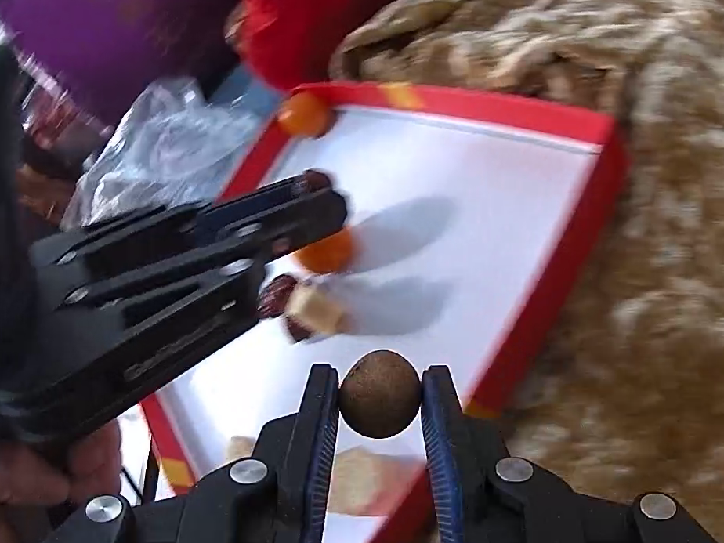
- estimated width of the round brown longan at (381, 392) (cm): 2
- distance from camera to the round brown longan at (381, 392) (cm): 11
